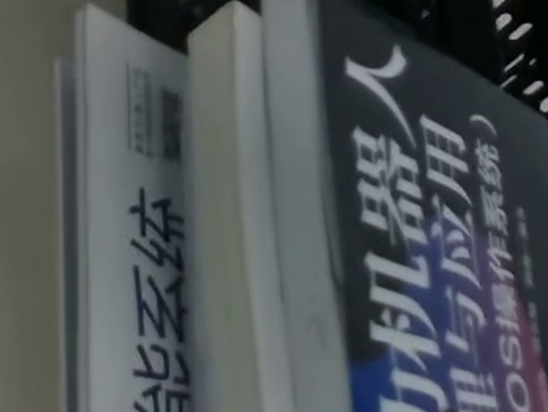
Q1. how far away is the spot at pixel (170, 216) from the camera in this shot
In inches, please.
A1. 9.8 in

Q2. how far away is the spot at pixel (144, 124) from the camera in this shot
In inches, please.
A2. 9.9 in

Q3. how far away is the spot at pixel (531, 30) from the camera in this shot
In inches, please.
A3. 17.7 in

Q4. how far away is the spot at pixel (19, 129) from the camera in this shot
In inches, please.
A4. 12.2 in

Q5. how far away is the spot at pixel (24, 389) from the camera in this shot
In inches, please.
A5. 10.9 in

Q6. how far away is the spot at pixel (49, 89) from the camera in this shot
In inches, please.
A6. 12.9 in

